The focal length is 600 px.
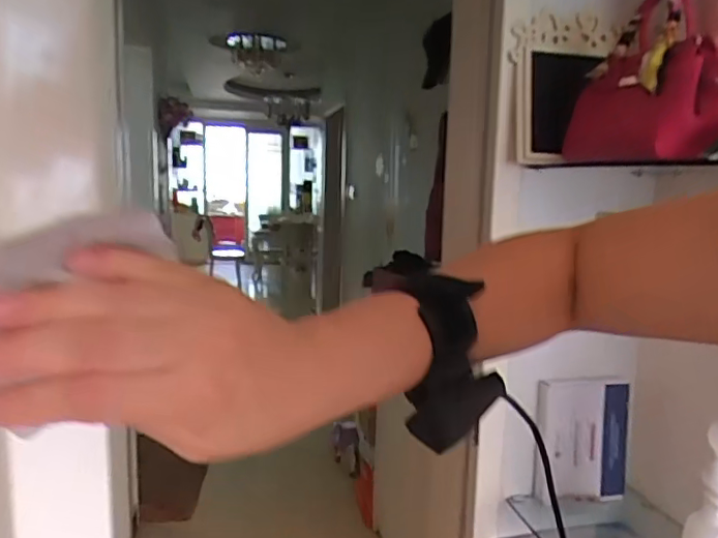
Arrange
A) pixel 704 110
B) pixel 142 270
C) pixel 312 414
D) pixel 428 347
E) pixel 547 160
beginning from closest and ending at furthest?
1. pixel 142 270
2. pixel 312 414
3. pixel 428 347
4. pixel 704 110
5. pixel 547 160

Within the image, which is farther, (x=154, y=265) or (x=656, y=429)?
(x=656, y=429)

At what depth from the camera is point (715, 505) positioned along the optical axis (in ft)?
2.774

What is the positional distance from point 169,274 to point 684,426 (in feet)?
3.966

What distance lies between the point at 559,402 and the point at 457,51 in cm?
77.8

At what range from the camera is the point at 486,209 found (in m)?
1.140

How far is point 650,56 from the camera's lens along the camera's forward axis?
886 mm

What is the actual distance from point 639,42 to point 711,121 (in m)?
0.230

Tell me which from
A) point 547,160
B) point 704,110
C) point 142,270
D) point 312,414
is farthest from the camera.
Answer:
point 547,160

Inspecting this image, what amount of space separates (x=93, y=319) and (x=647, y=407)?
3.878 feet

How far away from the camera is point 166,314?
0.822 ft

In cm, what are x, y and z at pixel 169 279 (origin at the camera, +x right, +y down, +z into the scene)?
(-8.2, 0.5, 25.9)

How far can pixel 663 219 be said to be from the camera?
1.215ft

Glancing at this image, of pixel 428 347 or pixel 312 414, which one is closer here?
pixel 312 414

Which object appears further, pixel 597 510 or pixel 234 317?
pixel 597 510

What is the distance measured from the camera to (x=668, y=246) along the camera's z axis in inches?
14.35

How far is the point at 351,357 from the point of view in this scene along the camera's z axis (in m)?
0.324

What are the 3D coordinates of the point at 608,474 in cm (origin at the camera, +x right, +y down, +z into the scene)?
(49.3, 40.5, 117.6)

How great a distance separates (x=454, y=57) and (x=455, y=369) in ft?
3.666

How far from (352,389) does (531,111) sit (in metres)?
0.859

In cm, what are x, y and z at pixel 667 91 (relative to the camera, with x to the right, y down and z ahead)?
(44.1, -25.4, 85.2)

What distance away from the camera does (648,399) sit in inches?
46.27

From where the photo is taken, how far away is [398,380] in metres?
0.344
